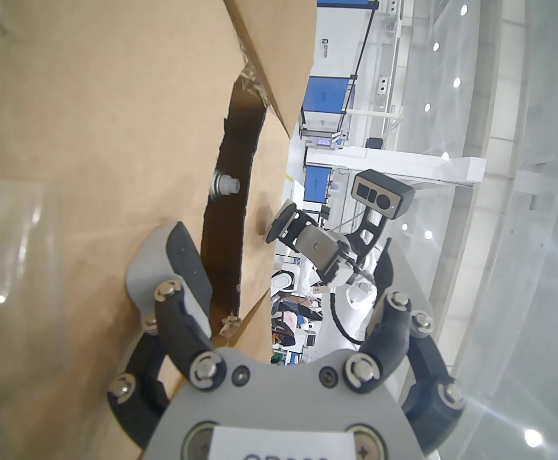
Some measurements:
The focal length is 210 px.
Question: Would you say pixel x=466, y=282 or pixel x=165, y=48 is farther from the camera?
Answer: pixel x=466, y=282

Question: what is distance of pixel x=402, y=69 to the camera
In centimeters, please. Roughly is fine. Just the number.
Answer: 496

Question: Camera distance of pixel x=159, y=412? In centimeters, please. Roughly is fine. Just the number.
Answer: 6

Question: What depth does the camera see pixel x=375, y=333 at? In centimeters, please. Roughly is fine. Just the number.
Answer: 7

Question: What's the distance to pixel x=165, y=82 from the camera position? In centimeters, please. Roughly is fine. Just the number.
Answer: 8

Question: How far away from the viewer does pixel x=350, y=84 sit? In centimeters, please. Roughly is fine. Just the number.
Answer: 328

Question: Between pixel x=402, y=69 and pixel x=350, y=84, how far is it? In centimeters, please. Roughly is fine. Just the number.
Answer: 304

